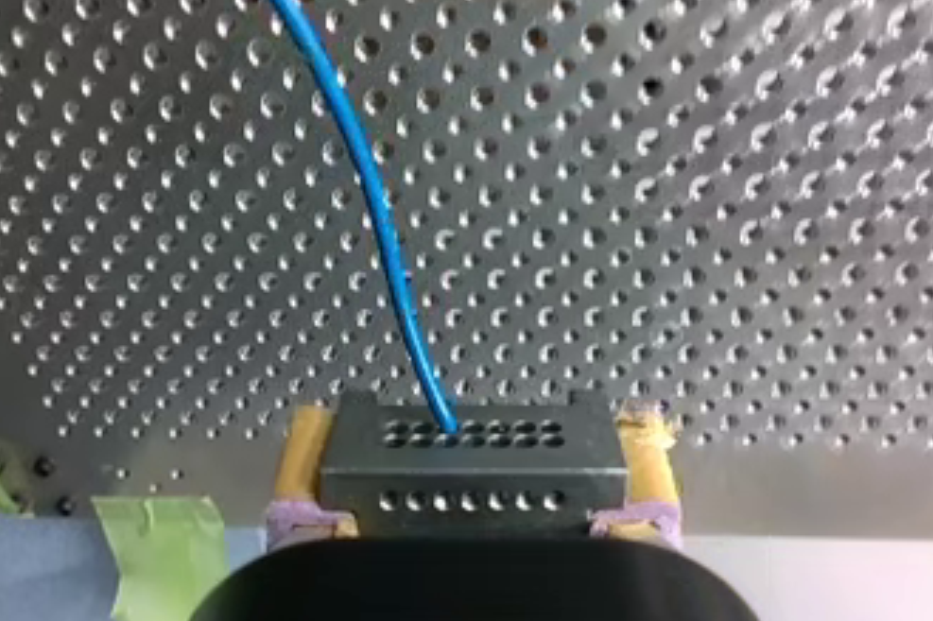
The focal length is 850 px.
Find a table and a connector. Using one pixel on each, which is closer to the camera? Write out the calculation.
Table: pixel (784, 165), depth: about 31.6 cm
Connector: pixel (472, 474), depth: about 11.0 cm
Depths: 11.0 < 31.6
Closer to the camera: connector
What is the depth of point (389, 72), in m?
0.31
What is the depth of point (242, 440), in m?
0.43
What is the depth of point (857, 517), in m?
0.42
